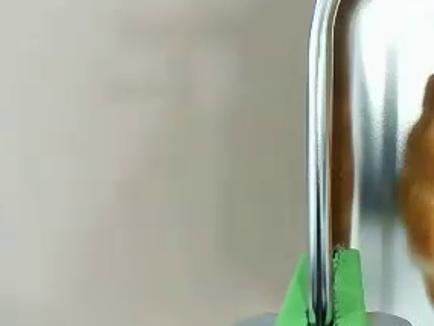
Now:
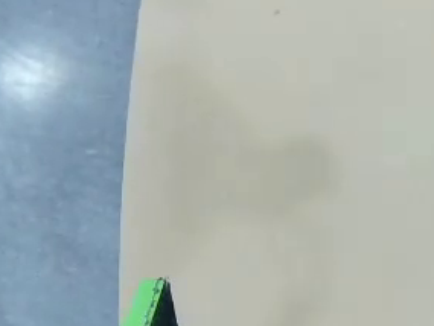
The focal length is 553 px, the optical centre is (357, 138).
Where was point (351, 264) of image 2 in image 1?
[39, 261]
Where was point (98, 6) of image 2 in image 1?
hidden
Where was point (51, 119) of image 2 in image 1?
hidden
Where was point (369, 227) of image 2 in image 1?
[43, 227]
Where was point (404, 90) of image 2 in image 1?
[41, 101]
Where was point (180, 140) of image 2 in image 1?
out of view
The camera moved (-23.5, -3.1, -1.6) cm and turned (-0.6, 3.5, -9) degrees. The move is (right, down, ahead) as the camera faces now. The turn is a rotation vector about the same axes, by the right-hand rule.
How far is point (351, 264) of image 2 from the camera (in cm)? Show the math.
Same point in image 1: (39, 261)
Lens distortion: too large to triangulate
Depth ≈ 32.1 cm
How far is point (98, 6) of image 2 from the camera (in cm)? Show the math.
Same point in image 1: hidden, so can't triangulate
Depth ≈ 105.1 cm
